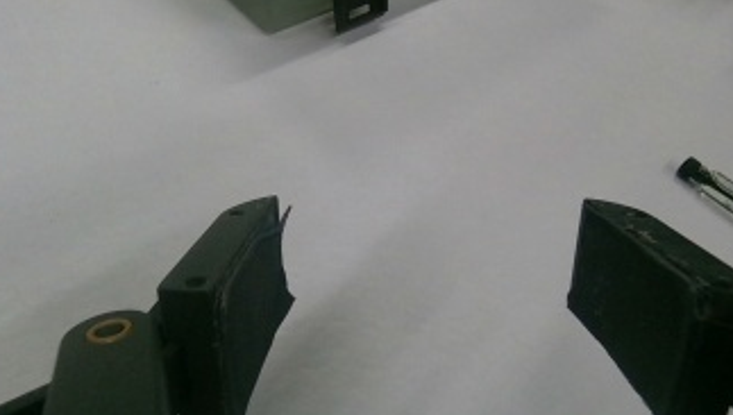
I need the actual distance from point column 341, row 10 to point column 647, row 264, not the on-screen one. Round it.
roughly 15 centimetres
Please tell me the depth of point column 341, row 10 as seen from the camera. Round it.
roughly 19 centimetres
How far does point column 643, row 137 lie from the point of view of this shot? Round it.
roughly 21 centimetres
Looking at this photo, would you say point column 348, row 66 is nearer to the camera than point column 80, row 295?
no
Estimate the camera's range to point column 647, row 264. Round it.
roughly 8 centimetres
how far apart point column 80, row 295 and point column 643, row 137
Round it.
roughly 22 centimetres
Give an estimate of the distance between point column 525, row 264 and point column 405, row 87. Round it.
roughly 8 centimetres
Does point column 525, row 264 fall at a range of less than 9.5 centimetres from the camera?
no
